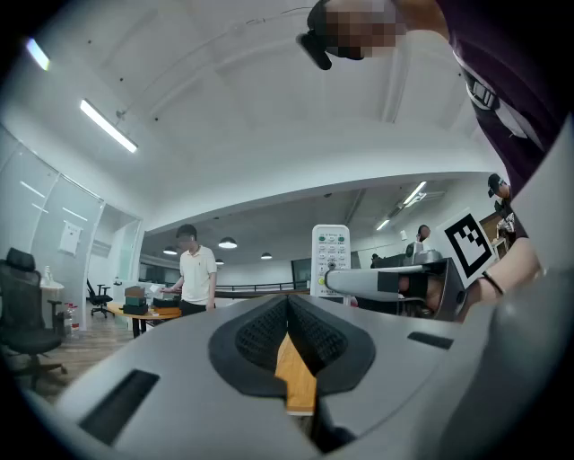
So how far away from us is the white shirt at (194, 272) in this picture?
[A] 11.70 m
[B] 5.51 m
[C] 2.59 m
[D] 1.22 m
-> [D]
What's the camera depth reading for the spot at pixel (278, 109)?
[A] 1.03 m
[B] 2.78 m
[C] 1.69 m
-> [C]
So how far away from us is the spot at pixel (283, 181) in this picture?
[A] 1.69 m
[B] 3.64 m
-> [A]
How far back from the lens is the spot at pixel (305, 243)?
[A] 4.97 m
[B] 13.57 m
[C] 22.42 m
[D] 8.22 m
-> [A]
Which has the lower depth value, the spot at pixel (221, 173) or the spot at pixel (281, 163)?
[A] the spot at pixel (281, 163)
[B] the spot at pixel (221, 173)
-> [A]
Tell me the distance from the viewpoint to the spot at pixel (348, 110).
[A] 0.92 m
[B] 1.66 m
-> [B]
